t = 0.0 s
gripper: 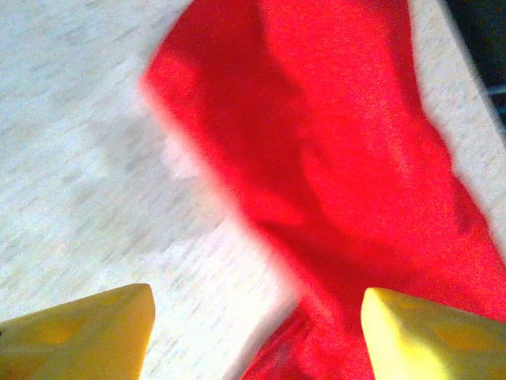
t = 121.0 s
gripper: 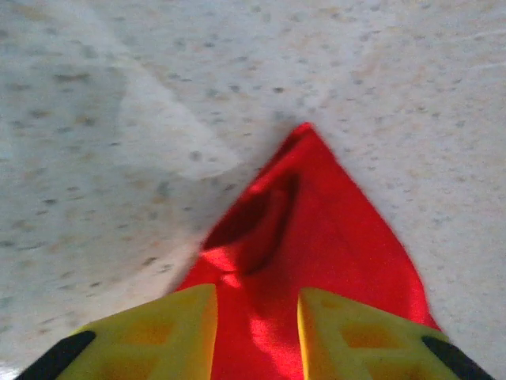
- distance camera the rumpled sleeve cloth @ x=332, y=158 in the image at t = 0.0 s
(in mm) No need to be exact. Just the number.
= 180
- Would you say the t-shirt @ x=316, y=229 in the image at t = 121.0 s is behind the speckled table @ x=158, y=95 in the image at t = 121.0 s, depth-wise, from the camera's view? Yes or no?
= Yes
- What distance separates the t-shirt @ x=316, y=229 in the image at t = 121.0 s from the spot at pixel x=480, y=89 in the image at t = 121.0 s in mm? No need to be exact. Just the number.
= 142
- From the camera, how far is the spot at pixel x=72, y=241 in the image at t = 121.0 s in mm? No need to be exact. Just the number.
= 92
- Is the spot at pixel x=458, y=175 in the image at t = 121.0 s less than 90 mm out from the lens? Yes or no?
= No
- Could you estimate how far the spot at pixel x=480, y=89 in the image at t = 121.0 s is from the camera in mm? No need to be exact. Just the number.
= 183
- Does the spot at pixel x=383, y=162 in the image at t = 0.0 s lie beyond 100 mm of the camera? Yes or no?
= Yes
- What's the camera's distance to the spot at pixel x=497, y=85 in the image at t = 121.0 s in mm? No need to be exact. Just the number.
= 192
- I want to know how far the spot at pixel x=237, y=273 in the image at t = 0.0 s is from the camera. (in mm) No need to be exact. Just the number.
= 173
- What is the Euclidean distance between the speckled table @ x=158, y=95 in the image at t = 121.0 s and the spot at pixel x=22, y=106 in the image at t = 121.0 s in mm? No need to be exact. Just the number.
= 36
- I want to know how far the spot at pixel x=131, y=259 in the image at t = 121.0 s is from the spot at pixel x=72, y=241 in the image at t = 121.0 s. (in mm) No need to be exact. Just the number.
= 19
